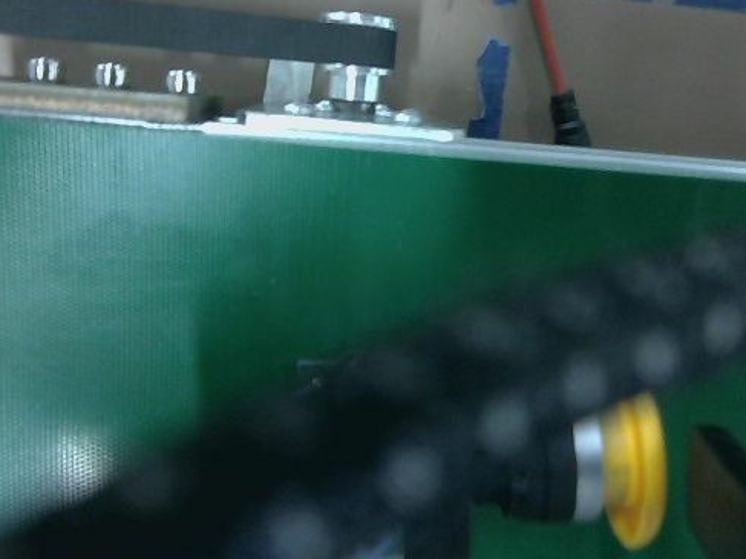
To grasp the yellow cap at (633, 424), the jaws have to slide right.
